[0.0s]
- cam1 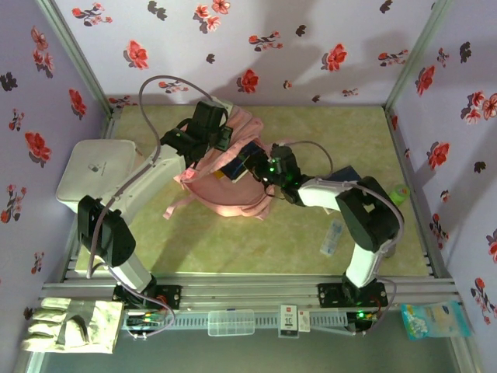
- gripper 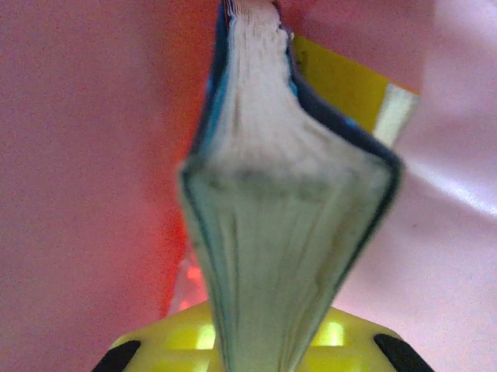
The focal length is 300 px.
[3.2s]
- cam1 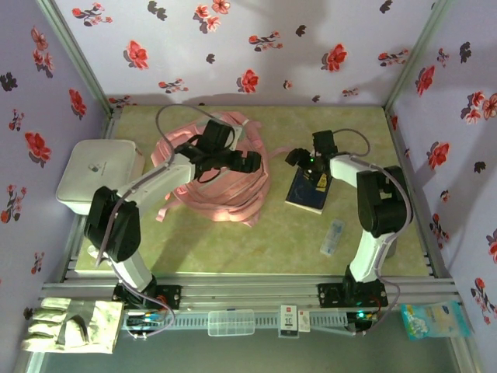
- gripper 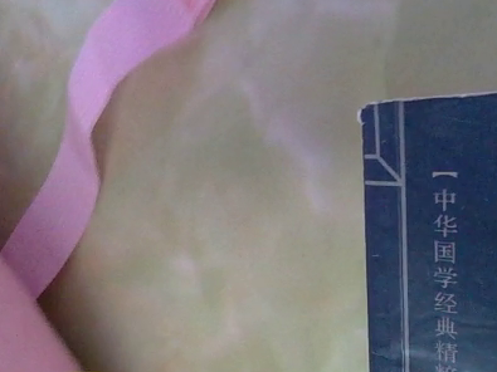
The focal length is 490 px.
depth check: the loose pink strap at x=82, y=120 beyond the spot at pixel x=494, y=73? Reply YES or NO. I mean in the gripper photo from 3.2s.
YES

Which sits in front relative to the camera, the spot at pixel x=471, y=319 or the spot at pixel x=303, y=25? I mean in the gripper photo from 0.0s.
spot at pixel x=471, y=319

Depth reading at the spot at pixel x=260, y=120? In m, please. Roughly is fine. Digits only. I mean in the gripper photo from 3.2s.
0.13

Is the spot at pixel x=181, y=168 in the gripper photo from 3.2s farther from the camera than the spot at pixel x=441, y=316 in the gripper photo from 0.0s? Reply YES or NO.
YES

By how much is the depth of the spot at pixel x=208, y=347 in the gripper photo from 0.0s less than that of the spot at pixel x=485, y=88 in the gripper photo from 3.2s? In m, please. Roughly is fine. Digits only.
0.02

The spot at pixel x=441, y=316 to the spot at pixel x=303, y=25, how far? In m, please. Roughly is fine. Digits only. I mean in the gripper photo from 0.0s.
0.16

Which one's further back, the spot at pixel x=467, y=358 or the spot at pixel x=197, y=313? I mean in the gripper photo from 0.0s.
spot at pixel x=467, y=358

